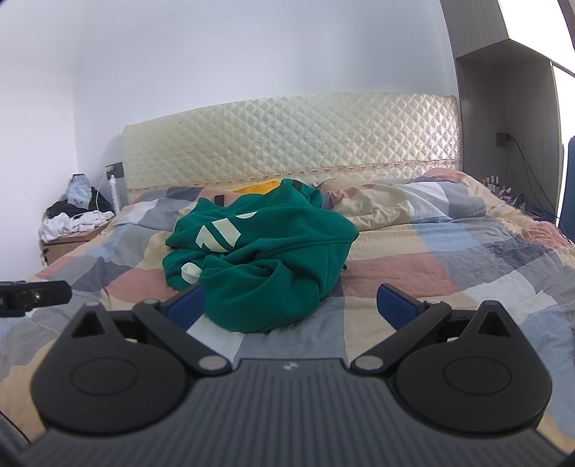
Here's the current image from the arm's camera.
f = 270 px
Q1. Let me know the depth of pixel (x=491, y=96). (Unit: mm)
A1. about 1119 mm

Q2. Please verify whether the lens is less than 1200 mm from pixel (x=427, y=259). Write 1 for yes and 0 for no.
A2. 1

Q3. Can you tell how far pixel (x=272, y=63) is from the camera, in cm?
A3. about 119 cm

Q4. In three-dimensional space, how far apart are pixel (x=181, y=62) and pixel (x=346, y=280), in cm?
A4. about 139 cm

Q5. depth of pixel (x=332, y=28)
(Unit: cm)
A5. about 113 cm

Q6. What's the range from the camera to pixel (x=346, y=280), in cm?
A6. about 53 cm

